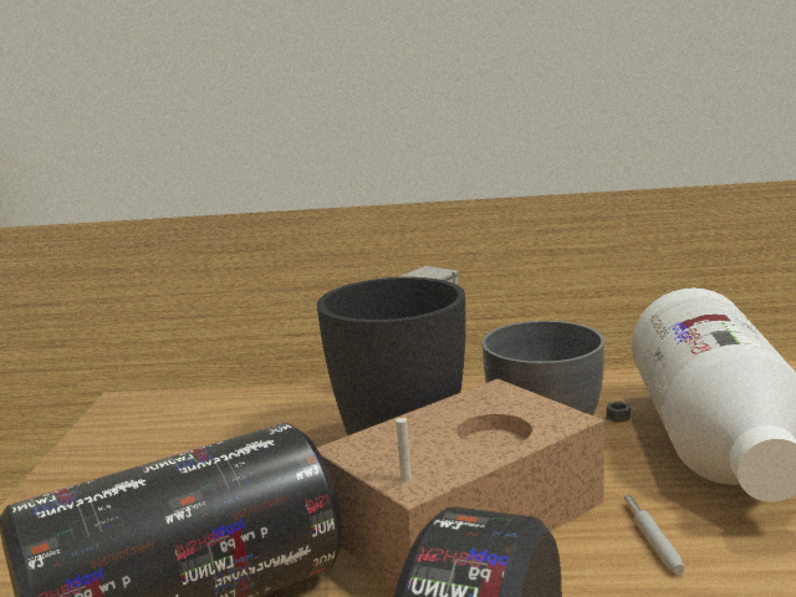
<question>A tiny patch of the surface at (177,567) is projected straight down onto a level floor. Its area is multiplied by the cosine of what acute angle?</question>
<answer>~77 degrees</answer>
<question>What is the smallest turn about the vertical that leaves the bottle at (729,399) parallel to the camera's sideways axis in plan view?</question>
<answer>~85 degrees</answer>
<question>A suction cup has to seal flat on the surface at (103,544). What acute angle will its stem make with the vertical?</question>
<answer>~48 degrees</answer>
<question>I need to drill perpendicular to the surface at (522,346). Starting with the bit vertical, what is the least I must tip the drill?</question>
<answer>~87 degrees</answer>
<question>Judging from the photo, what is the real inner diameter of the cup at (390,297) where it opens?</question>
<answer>~2.8 inches</answer>
